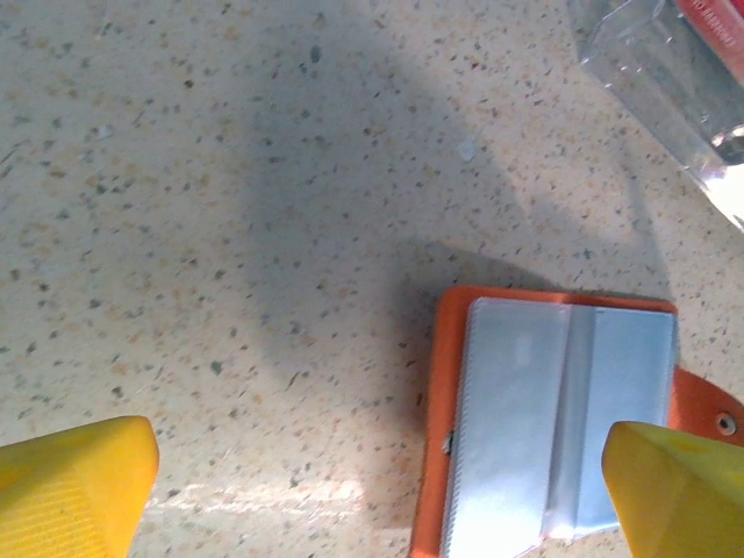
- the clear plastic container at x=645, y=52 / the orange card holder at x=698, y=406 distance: 16.2 centimetres.
